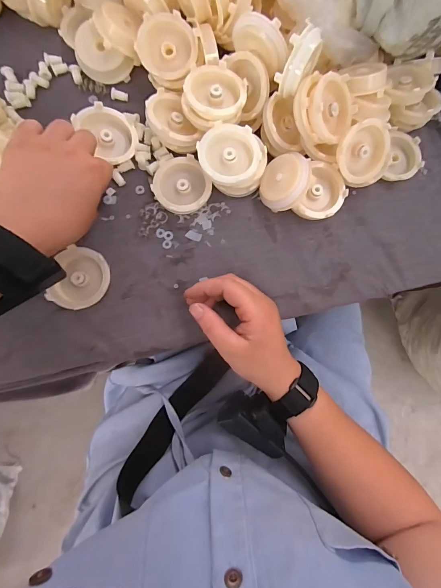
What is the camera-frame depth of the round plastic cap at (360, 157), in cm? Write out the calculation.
Opposite edges: (363, 120), (363, 187)
True span across the view ≈ 6.7 cm
Span in pixels = 187 − 120 = 67 px
Focal length ≈ 310 px
Distance = focal length × true span ÷ span in pixels = 310 × 6.7 ÷ 67 = 31.0 cm
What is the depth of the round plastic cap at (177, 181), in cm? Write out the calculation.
Opposite edges: (150, 185), (212, 185)
True span across the view ≈ 6.5 cm
Span in pixels = 212 − 150 = 62 px
Distance = focal length × true span ÷ span in pixels = 310 × 6.5 ÷ 62 = 32.5 cm
